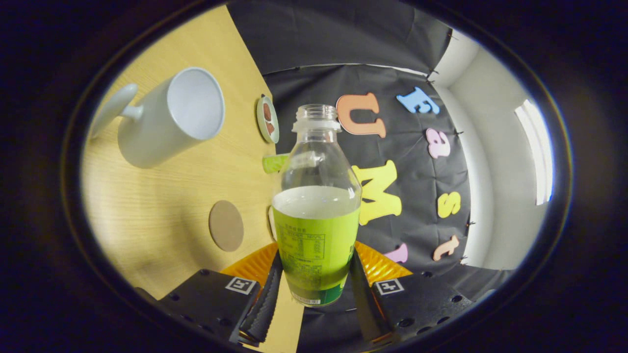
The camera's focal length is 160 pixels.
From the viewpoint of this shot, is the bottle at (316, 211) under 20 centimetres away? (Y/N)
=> Y
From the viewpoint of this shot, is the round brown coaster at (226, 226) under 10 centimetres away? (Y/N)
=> N
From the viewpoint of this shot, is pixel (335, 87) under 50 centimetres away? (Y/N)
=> N
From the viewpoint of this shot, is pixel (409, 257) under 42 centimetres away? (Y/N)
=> N
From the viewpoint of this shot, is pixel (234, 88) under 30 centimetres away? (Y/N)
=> N
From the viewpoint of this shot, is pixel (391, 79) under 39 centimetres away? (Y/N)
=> N
